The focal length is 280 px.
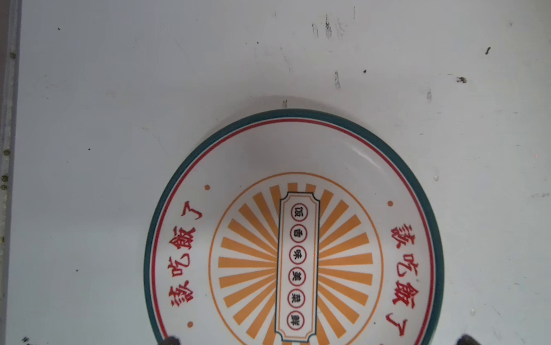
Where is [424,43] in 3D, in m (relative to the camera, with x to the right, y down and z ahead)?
(0.103, -0.083, 0.185)

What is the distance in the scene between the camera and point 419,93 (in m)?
0.181

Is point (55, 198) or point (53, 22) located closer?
point (55, 198)

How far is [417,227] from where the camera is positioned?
15.9cm

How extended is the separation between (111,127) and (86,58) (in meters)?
0.055

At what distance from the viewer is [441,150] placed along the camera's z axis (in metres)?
0.173

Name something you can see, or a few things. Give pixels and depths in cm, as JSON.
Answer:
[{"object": "desk", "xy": [222, 32], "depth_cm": 21.7}, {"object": "sunburst plate", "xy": [294, 265], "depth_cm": 18.1}]

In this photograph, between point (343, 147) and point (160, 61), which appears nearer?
point (343, 147)

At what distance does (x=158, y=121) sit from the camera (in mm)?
218

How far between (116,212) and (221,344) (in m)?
0.113

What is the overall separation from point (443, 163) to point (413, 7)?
10.5 centimetres

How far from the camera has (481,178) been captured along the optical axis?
0.165 meters

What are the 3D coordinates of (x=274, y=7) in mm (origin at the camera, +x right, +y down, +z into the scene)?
(1, -111, 212)

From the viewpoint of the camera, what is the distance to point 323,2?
0.204 meters

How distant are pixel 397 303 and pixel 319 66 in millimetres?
156

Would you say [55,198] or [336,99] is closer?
[336,99]

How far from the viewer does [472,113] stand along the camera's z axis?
6.76 inches

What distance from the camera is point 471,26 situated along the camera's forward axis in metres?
0.179
